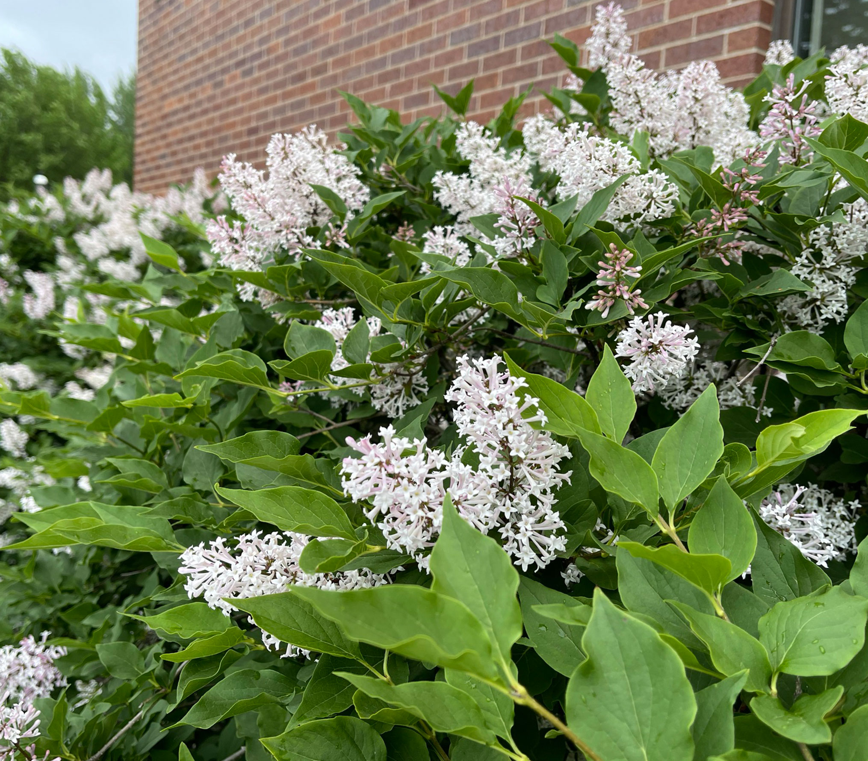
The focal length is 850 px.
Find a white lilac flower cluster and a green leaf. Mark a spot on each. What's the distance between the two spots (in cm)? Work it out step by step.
White lilac flower cluster: at (471, 472), depth ≈ 40.5 cm
Green leaf: at (409, 624), depth ≈ 30.3 cm
Offset in the image plane ≈ 5.1 cm
Depth offset = 40.5 - 30.3 = 10.2 cm
Straight-line distance = √(offset in the image plane² + depth offset²) = √(5.1² + 10.2²) = 11.4 cm
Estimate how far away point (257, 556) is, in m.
0.435
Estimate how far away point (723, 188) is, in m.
0.518
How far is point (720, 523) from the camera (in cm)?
36.9
